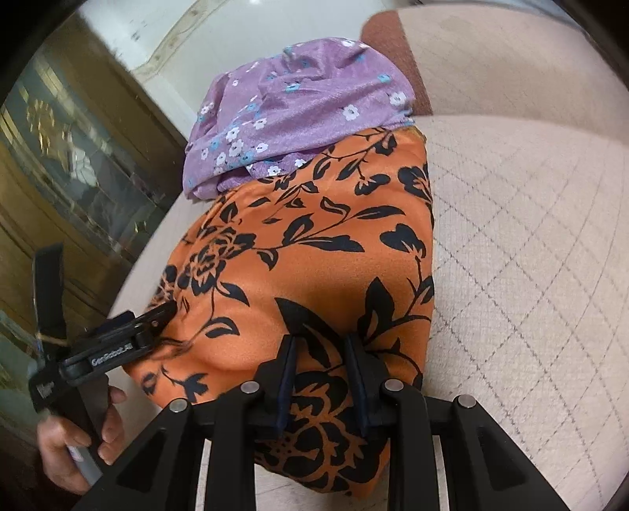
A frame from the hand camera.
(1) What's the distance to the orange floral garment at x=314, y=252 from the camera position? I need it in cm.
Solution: 13.3
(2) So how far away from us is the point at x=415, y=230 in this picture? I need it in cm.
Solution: 13.1
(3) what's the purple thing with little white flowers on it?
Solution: It's a piece of soft fabric, bunched or folded up.
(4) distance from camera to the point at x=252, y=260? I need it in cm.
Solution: 14.9
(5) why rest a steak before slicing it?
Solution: Resting lets the juices settle so fewer run out when you cut it.
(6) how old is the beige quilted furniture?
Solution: Can't tell its age from a photo.
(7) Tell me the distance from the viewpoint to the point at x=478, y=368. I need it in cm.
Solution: 10.5
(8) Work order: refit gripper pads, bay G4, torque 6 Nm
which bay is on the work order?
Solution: Bay G4
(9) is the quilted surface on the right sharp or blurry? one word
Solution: Sharp
